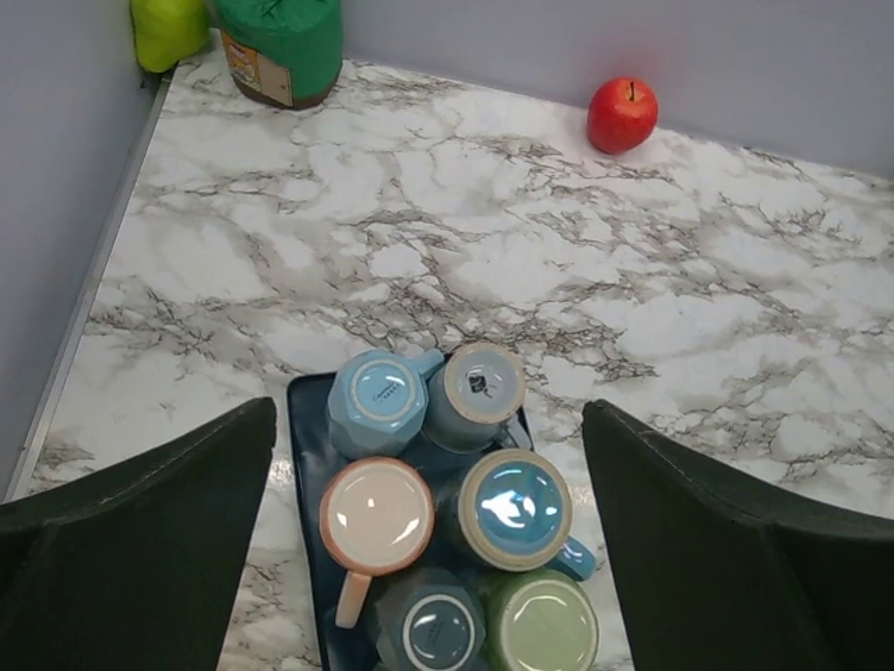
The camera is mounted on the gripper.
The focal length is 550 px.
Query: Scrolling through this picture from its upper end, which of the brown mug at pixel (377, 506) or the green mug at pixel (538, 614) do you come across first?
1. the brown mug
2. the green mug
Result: 1
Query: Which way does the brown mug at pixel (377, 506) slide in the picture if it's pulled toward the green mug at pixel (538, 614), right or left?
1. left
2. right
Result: 2
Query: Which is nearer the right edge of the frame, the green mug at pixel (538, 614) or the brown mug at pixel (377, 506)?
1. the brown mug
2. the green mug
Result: 2
